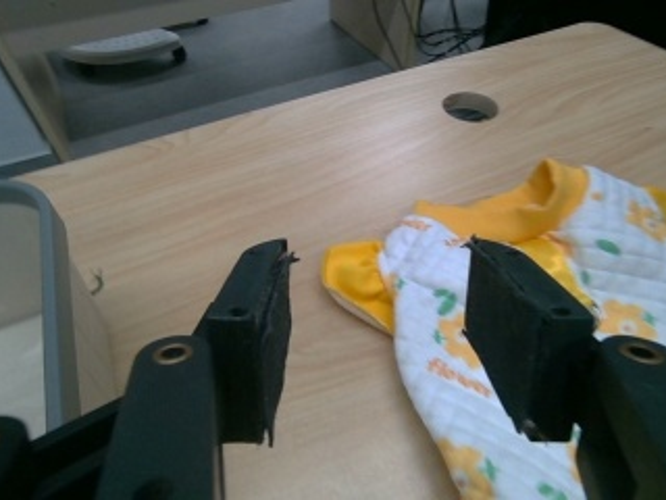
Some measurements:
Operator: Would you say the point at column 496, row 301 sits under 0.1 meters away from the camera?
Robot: Yes
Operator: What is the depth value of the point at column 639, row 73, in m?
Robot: I'd say 0.440 meters.
